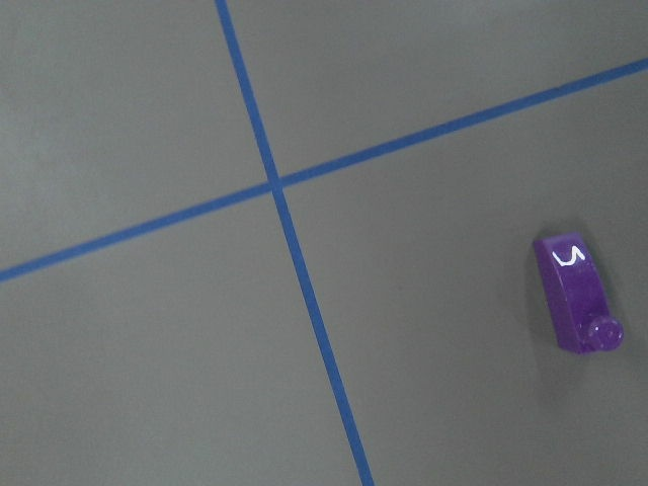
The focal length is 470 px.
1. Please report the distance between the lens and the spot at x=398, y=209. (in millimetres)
422
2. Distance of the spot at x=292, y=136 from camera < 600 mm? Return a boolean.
true
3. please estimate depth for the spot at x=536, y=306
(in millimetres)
412
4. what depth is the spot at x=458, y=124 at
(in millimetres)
425
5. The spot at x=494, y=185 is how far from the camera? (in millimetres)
420
